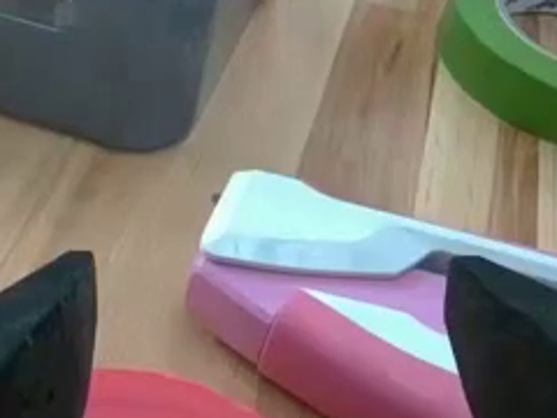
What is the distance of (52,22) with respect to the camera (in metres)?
0.251

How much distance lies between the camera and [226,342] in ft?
0.754

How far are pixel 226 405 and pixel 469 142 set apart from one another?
0.167 m

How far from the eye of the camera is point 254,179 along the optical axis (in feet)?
0.735

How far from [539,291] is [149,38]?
0.175 meters

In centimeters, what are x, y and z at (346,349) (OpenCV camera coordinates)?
(1.7, 3.6, 19.8)

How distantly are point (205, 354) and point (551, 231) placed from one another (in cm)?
13.8

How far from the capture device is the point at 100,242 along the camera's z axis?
247 mm

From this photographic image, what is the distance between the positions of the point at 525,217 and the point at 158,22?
15.2 cm

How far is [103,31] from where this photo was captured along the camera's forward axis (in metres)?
0.240

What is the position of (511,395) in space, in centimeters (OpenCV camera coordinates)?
(2.7, 2.2, 9.2)

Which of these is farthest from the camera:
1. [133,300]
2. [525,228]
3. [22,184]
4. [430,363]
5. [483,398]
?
[525,228]

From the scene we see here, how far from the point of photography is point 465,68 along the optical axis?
32.8 cm

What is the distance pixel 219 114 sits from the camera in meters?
0.296

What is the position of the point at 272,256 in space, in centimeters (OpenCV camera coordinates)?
(-0.2, 1.3, 20.8)

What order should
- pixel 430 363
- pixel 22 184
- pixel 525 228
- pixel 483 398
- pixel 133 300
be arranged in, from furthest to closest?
pixel 525 228 → pixel 22 184 → pixel 133 300 → pixel 430 363 → pixel 483 398

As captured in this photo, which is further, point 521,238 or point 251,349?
point 521,238

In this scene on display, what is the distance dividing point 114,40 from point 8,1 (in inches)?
1.69

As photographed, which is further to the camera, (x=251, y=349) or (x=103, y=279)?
(x=103, y=279)

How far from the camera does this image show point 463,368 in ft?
0.343

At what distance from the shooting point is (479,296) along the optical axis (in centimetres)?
9.9

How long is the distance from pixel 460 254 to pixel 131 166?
4.72 inches

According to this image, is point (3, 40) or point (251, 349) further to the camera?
point (3, 40)
